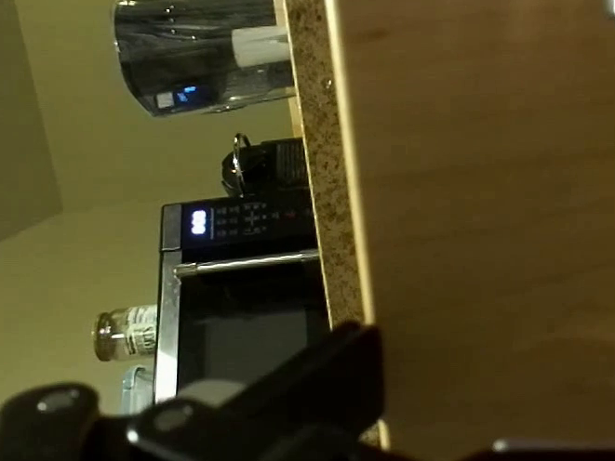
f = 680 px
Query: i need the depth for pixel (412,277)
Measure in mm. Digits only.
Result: 123
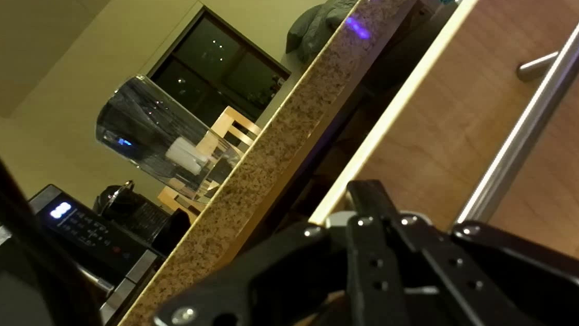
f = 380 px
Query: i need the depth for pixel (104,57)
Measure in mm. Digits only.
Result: 4615
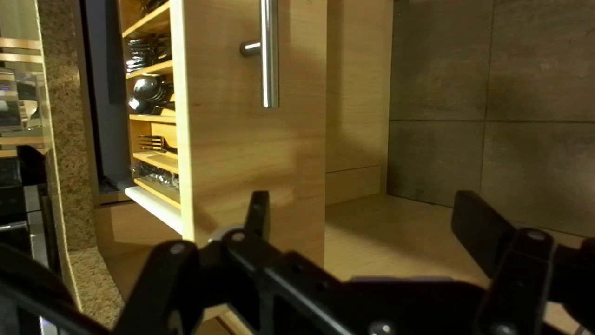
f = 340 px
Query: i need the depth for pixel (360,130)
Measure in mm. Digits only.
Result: 917
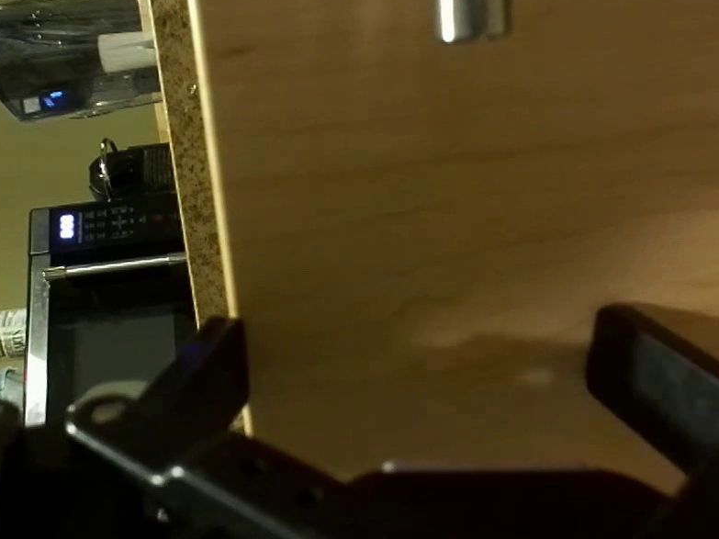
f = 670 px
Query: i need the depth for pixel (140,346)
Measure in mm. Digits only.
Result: 919
